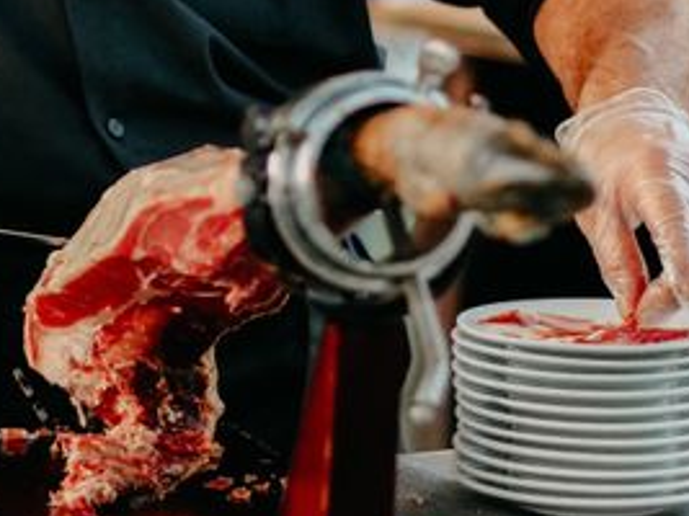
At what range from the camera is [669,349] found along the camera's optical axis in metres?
2.15

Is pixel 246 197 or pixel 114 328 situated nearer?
pixel 246 197

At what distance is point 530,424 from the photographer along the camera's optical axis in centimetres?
218

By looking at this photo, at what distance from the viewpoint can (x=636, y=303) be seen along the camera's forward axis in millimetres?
2327

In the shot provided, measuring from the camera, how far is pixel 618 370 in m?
2.13

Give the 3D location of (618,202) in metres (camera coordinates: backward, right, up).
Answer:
(-2.29, 0.24, 0.05)

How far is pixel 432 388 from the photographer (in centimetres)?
162

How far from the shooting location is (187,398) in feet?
6.99

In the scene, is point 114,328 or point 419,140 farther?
point 114,328

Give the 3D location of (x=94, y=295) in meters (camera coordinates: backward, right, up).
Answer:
(-2.07, -0.20, -0.03)

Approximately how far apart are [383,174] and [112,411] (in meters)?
0.53

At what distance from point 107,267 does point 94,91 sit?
0.65 meters

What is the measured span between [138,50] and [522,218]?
114 centimetres

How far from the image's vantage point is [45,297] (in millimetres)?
2099

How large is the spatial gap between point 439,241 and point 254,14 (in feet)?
3.63

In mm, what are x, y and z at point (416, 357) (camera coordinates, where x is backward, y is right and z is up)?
(-1686, 47, -65)

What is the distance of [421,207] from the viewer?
5.32ft

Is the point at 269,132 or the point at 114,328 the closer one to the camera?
the point at 269,132

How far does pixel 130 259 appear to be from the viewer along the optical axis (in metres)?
2.01

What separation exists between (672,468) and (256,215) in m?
0.60

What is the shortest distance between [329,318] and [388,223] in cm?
8
